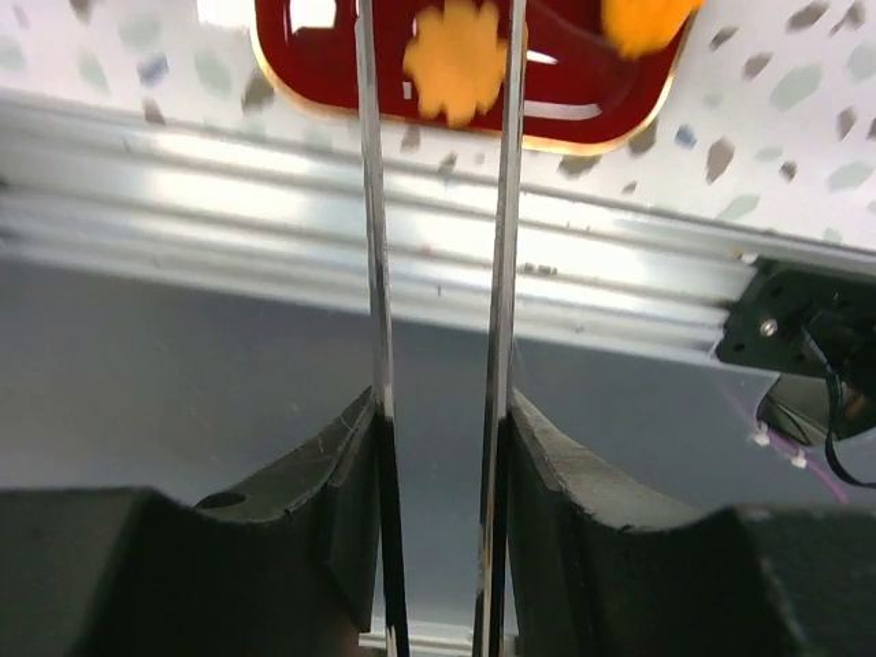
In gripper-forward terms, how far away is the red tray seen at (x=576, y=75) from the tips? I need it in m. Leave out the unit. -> 0.151
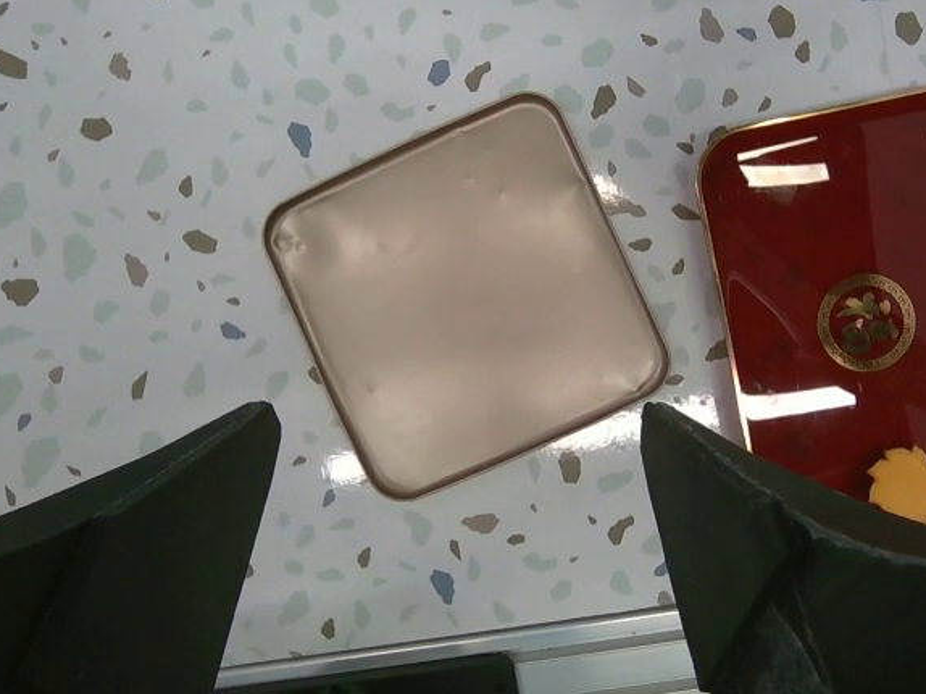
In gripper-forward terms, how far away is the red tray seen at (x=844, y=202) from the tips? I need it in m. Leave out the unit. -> 0.199
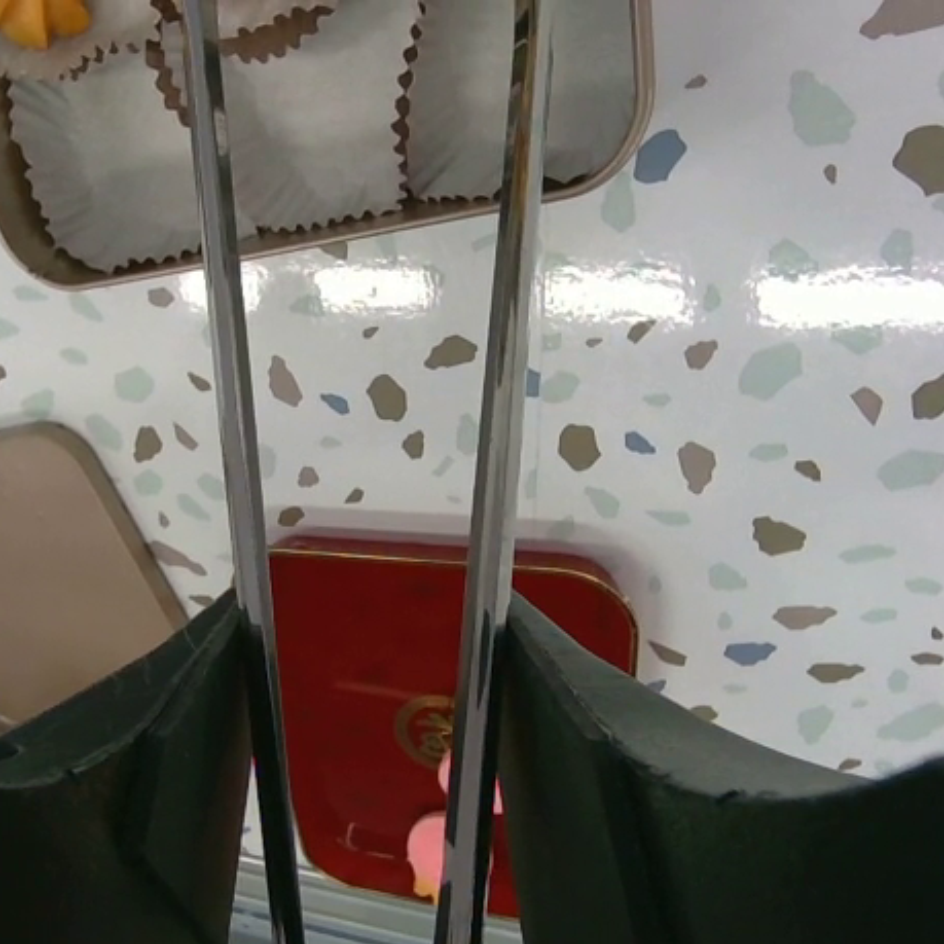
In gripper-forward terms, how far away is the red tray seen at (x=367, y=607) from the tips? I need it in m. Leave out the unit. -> 0.111
